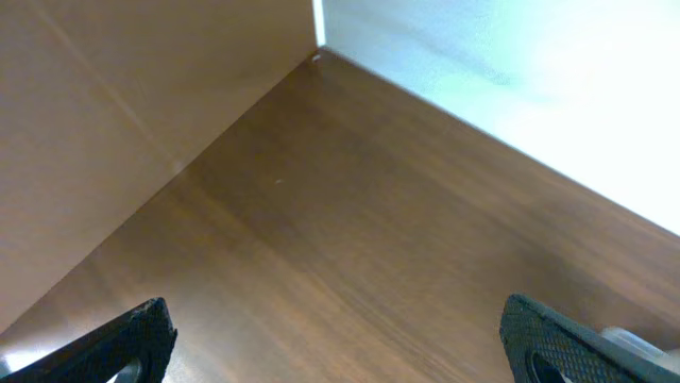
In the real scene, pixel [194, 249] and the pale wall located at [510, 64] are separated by 59.4 centimetres, point to point.
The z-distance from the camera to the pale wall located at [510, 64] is 53.1 centimetres.
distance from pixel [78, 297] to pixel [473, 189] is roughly 69.1 centimetres
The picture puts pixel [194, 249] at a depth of 58.7 centimetres.
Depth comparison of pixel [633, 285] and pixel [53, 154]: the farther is pixel [633, 285].
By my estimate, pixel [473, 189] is 61.1 centimetres from the camera.
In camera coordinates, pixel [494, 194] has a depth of 60.5 centimetres.
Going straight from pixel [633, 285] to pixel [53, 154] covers 85.7 centimetres.
